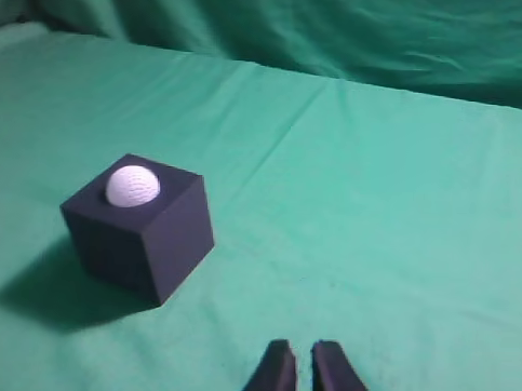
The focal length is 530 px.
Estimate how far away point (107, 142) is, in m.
0.651
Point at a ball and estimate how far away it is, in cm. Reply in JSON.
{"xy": [132, 186], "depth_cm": 41.7}
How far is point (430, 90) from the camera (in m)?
0.753
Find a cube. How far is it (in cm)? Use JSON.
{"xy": [142, 230], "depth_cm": 39.4}
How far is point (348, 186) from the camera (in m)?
0.568
